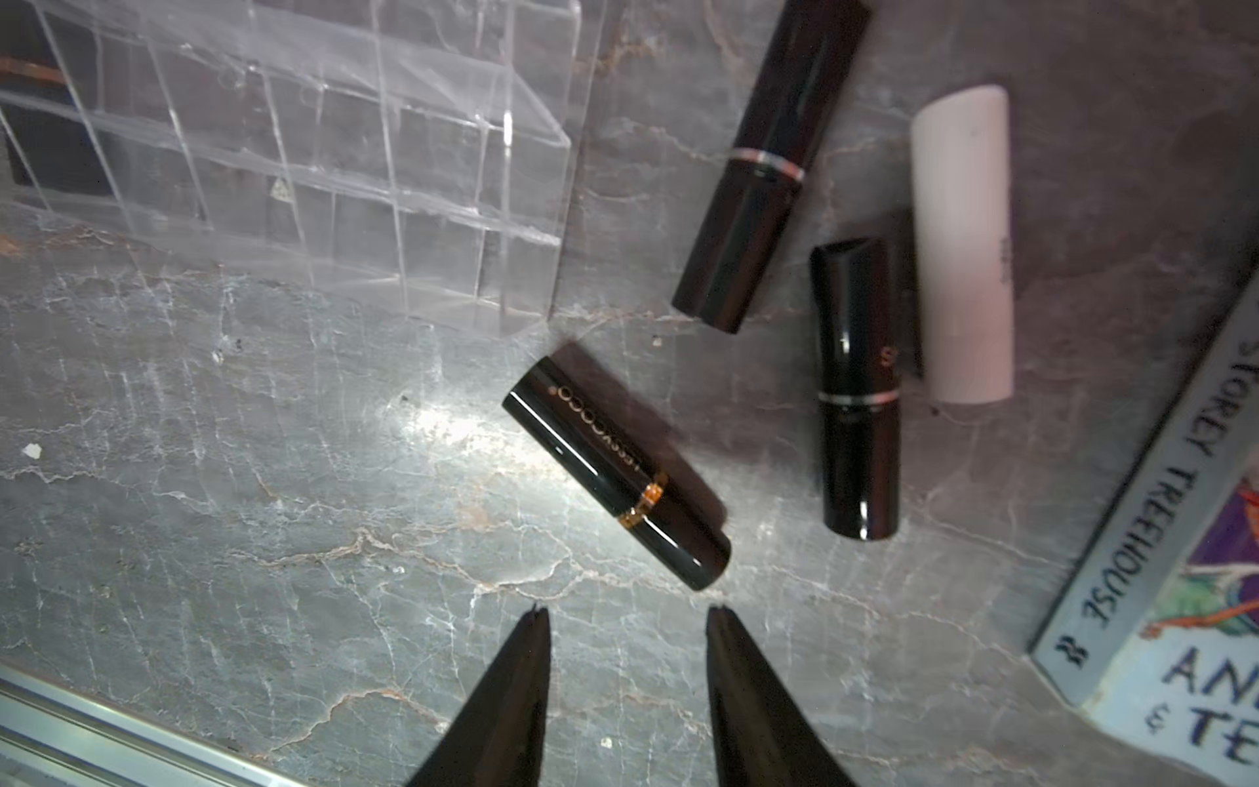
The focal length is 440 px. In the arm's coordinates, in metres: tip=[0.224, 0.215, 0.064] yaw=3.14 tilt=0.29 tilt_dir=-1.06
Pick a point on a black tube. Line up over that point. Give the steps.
Black tube: at (819, 28)
Going straight down, the gripper lands at: (641, 543)
Gap right in the picture ≈ 0.039 m
Gap up in the picture ≈ 0.122 m
Picture right, in the arm's axes = (cos(yaw), sin(yaw)) = (cos(3.14), sin(3.14)) = (-1.000, 0.002)
Picture up, in the arm's axes = (-sin(yaw), cos(yaw)) = (-0.002, -1.000)
Move = gap right × picture right + gap up × picture up = 0.039 × (-1.000, 0.002) + 0.122 × (-0.002, -1.000) = (-0.039, -0.122) m
New position = tip + move = (0.224, 0.215) + (-0.039, -0.122) = (0.185, 0.093) m
Distance to move = √((-0.039)² + (-0.122)²) = 0.128 m
Lined up to begin with (within 0.02 m)? 0.128 ≥ 0.02, so no
